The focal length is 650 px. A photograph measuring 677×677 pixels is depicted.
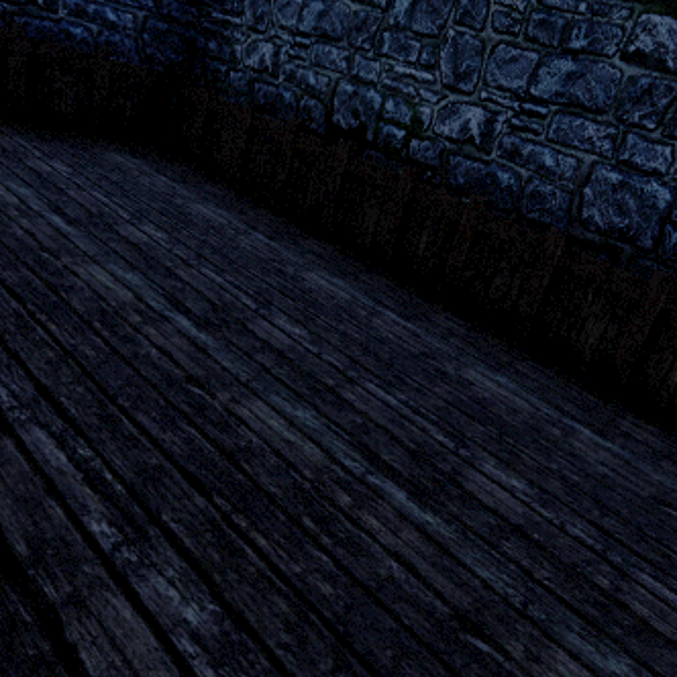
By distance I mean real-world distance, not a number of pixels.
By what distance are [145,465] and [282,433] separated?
2.48ft

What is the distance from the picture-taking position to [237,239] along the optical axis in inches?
263

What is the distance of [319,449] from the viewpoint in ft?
10.8

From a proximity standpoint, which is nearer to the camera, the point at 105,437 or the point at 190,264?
the point at 105,437

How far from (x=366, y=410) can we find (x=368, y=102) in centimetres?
495

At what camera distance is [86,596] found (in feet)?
6.86

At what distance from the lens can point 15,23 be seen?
8.53m

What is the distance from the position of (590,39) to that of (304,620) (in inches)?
218

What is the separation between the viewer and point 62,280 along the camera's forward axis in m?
4.51

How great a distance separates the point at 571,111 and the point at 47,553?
18.1ft

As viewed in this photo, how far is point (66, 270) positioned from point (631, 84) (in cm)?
467

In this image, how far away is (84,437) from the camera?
294 cm

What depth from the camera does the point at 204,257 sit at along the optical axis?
5867 millimetres

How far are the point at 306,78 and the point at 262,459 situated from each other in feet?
21.4

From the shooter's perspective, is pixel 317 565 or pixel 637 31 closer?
pixel 317 565

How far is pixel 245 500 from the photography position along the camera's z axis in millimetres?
2754

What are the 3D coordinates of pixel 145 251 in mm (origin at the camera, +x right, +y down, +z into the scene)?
(-1524, -656, 5566)

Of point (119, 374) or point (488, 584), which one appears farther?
point (119, 374)

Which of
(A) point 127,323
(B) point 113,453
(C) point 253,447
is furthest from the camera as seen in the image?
(A) point 127,323

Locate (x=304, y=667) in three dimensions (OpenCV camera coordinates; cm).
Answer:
(-11, 106, 200)

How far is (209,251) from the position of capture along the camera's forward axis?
6.02 metres

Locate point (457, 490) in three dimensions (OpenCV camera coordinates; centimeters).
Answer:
(62, 80, 325)

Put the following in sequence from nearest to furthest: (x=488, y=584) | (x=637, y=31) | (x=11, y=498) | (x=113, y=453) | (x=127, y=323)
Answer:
(x=11, y=498)
(x=488, y=584)
(x=113, y=453)
(x=127, y=323)
(x=637, y=31)
